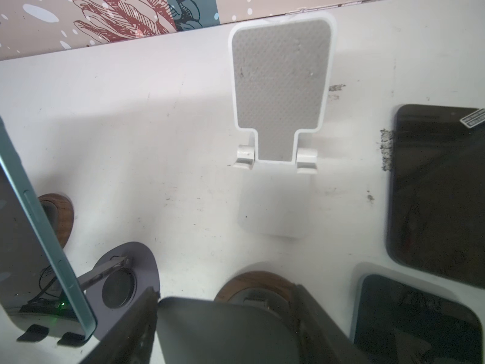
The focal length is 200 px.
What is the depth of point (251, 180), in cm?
22.1
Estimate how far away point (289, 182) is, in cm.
21.0
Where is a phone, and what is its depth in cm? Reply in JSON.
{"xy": [447, 238], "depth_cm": 16.0}
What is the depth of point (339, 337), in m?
0.06
